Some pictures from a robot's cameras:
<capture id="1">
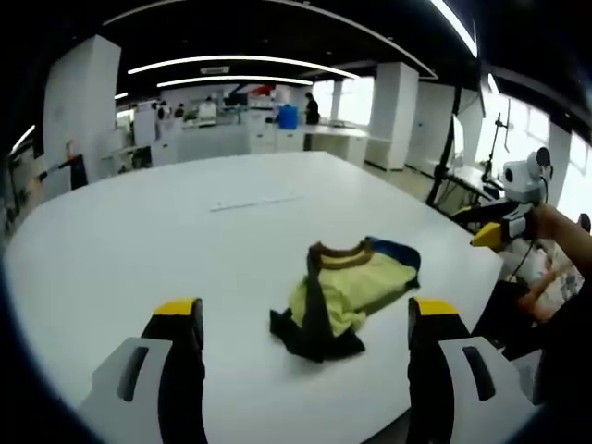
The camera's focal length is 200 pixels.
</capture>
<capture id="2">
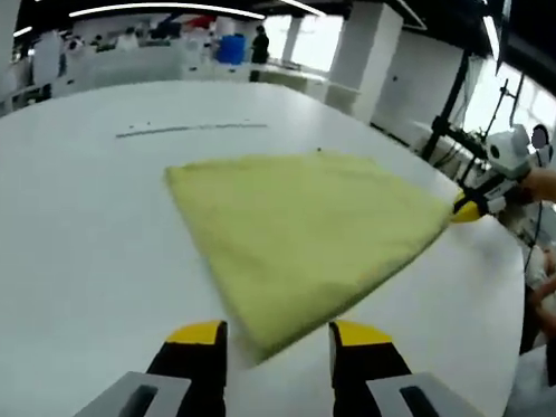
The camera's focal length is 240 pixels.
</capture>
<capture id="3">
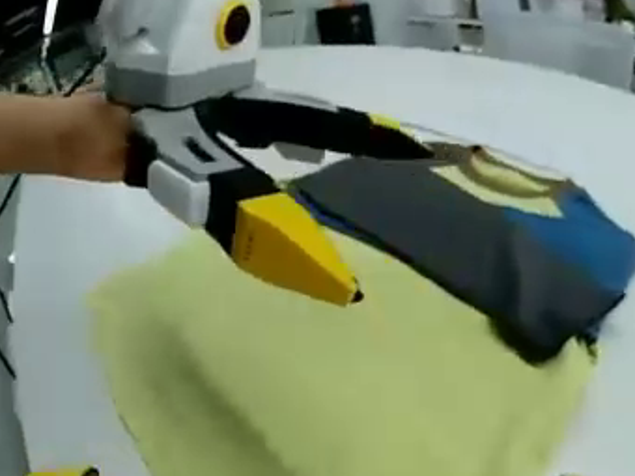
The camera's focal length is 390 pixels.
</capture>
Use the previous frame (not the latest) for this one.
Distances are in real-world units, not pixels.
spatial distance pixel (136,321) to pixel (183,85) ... 0.81 m
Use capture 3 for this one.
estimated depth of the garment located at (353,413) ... 0.20 m
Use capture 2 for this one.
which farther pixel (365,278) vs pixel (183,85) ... Pixel (183,85)
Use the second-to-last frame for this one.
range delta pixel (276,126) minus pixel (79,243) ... 0.32 m
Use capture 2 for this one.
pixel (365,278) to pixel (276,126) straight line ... 0.36 m
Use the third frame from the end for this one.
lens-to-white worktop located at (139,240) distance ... 0.35 m
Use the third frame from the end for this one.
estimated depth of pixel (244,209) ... 0.52 m
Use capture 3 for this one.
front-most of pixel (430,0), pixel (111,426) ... Pixel (111,426)
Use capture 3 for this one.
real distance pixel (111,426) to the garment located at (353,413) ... 0.16 m
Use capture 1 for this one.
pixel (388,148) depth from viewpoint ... 3.68 m
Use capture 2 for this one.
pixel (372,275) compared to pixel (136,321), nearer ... Pixel (136,321)
